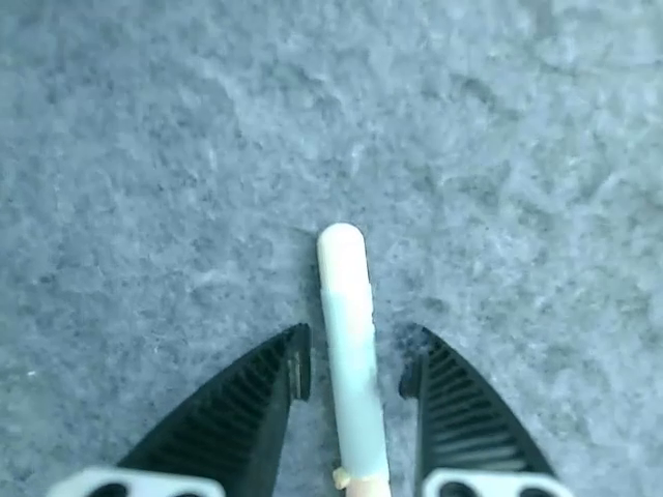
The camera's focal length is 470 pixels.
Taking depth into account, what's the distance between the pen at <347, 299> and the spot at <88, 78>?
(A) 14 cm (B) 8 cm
(B) 8 cm
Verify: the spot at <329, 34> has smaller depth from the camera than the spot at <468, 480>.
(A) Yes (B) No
(B) No
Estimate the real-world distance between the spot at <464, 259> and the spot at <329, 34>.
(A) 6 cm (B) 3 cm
(A) 6 cm
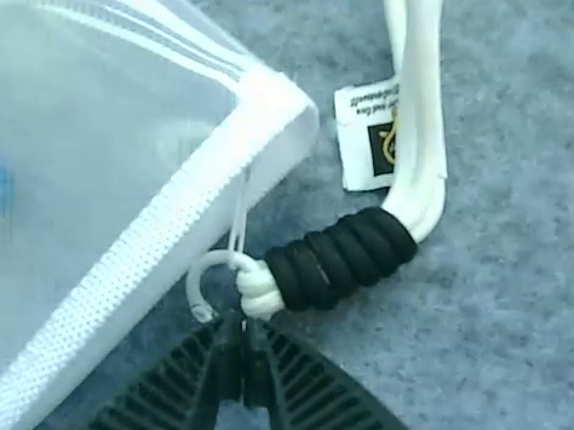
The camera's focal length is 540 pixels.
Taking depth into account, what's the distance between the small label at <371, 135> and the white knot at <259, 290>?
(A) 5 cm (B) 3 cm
(A) 5 cm
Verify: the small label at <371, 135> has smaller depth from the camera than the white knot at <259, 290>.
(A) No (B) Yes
(A) No
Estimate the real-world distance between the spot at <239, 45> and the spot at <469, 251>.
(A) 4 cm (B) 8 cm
(B) 8 cm
